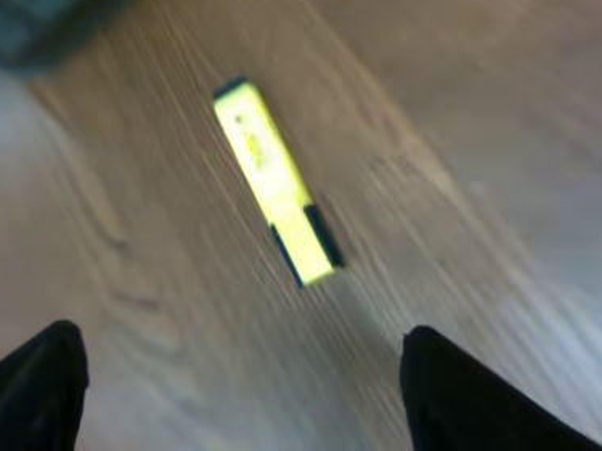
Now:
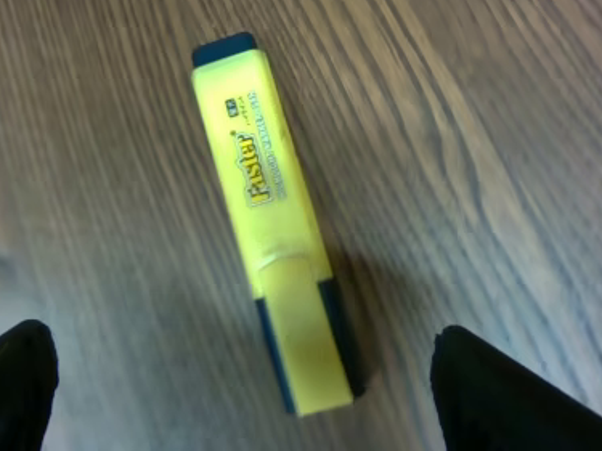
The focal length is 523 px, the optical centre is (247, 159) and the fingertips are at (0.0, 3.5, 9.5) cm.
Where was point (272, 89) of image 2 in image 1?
[261, 104]
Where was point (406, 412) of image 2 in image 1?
[373, 275]
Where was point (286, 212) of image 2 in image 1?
[280, 171]
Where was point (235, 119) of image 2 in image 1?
[241, 125]
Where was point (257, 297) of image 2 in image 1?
[270, 225]
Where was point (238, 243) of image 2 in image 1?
[255, 196]
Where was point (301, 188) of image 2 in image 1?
[286, 156]
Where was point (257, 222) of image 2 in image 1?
[263, 180]
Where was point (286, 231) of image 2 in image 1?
[281, 182]
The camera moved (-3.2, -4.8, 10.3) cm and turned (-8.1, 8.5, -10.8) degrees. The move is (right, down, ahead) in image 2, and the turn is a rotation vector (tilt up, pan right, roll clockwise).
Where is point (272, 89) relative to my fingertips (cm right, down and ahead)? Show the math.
Match in image 1: (261, 104)
Lens distortion: small
Corrected for the turn = (261, 104) rotated by (8.1, -8.5, 10.8) degrees = (200, 24)
Parallax in x = 200 − 272 = -72 px
Pixels from centre = 200 − 247 = -47 px
Depth = (focal length × move right − pixels from centre × move ahead) / parallax = (523 × (-3.2) − (-47) × 10.3) / (-72) = (-1673.6 − (-484.1)) / (-72) = -1189.5 / (-72) = 16.5 cm
Right of the camera = (x − centre x) × depth / focal length = (272 − 247) × 16.5 / 523 = 0.8 cm
Down from the camera = (y − centre y) × depth / focal length = (89 − 159) × 16.5 / 523 = -2.2 cm
From the fingertips = (right, down, depth) − fingertips = (0.8, -2.2, 16.5) − (0.0, 3.5, 9.5) = (0.8, -5.7, 7.0) cm
Would the fingertips close on that exact spot? no
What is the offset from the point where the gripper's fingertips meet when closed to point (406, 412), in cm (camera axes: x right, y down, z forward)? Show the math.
Match in image 1: (373, 275)
Lens distortion: small
Corrected for the turn = (373, 275) rotated by (8.1, -8.5, 10.8) degrees = (276, 211)
Parallax in y = 211 − 412 = -201 px
Pixels from centre = 211 − 159 = 52 px
Depth = (focal length × move down − pixels from centre × move ahead) / parallax = (523 × (-4.8) − 52 × 10.3) / (-201) = (-2510.4 − 535.6) / (-201) = -3046 / (-201) = 15.2 cm
Right of the camera = (x − centre x) × depth / focal length = (406 − 247) × 15.2 / 523 = 4.6 cm
Down from the camera = (y − centre y) × depth / focal length = (412 − 159) × 15.2 / 523 = 7.4 cm
From the fingertips = (right, down, depth) − fingertips = (4.6, 7.4, 15.2) − (0.0, 3.5, 9.5) = (4.6, 3.9, 5.7) cm
Would the fingertips close on that exact spot? no
